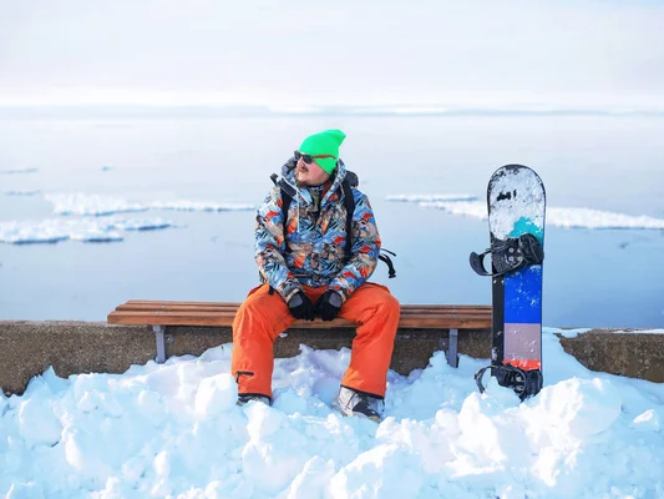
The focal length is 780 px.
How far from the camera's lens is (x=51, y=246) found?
1087 cm

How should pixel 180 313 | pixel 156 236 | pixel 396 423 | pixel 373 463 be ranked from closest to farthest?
pixel 373 463 → pixel 396 423 → pixel 180 313 → pixel 156 236

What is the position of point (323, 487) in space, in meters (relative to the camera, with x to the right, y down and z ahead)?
(-0.03, 0.89, 2.93)

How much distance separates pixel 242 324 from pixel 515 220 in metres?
1.42

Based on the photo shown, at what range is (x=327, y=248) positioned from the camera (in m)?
3.96

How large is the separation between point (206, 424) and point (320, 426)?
1.56 ft

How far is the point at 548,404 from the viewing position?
3.21m

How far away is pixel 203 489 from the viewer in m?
3.01

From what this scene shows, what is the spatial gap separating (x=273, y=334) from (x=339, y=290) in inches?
15.2

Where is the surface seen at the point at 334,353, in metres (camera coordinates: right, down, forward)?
(0.01, 0.55, 4.16)

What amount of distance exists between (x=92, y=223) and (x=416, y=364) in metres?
8.79

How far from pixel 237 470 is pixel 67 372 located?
154 cm

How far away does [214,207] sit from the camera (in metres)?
12.6

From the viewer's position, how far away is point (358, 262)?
392cm

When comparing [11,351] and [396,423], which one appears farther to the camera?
[11,351]

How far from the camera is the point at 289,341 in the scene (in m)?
4.20

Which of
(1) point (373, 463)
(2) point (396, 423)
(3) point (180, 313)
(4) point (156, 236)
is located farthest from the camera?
(4) point (156, 236)

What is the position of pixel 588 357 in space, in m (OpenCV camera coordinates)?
(1.34, 0.56, 4.07)

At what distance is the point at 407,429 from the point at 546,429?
1.83 ft

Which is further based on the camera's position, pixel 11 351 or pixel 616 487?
pixel 11 351

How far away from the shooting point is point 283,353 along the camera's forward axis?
4.22m

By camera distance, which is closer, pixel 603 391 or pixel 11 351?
pixel 603 391

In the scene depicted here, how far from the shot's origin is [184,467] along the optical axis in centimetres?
312
